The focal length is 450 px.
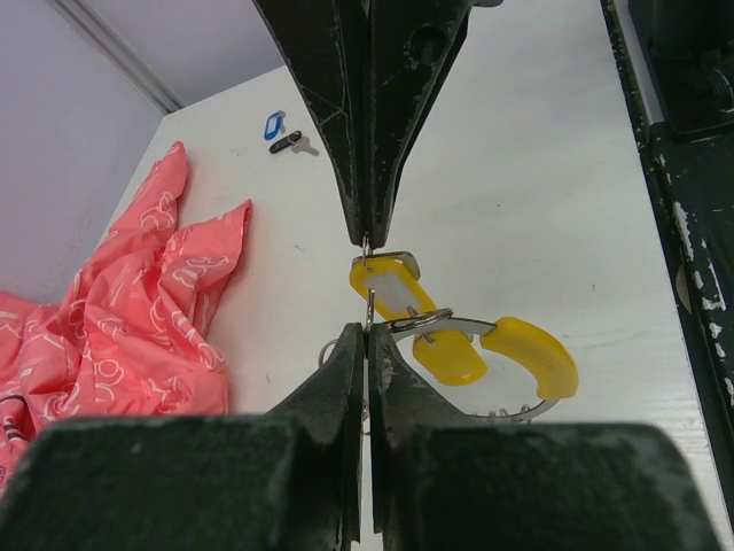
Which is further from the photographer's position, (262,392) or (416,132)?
(262,392)

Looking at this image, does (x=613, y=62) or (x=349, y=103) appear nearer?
(x=349, y=103)

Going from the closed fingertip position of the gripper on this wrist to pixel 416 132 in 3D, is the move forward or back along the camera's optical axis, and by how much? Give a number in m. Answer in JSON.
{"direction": "back", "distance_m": 0.025}

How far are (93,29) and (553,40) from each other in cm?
70.8

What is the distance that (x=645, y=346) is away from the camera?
0.27m

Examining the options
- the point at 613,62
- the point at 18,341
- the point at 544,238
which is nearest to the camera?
the point at 544,238

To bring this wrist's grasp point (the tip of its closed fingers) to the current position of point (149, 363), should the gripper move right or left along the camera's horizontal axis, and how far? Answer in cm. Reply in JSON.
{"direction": "left", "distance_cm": 18.9}

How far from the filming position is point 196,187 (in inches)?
24.07

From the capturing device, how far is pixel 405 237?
0.40m

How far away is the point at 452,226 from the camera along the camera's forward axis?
38.0cm

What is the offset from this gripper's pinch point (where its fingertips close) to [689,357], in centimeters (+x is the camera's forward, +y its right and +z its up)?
(10.6, 18.4, -2.8)

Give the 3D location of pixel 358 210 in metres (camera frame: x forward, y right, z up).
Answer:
(0.137, -0.005, 0.020)

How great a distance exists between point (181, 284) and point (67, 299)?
0.15 meters

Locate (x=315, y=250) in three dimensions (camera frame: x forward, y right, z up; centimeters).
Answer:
(44.1, -5.7, 2.3)

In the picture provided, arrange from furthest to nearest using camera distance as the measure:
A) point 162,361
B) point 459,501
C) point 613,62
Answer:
point 613,62, point 162,361, point 459,501

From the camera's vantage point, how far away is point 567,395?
0.18 metres

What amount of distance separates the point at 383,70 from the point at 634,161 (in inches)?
12.29

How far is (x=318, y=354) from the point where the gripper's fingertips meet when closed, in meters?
0.23

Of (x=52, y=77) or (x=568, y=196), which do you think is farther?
(x=52, y=77)

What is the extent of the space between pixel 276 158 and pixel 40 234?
36.5 cm

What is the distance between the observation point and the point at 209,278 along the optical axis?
1.404ft

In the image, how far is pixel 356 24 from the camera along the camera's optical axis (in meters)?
0.09

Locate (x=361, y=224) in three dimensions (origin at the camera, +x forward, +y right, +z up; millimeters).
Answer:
(142, -4, 16)

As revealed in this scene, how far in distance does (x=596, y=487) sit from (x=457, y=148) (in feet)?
1.38

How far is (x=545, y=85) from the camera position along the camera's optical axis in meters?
0.42

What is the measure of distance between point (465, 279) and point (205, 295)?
257 millimetres

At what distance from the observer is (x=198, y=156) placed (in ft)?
2.15
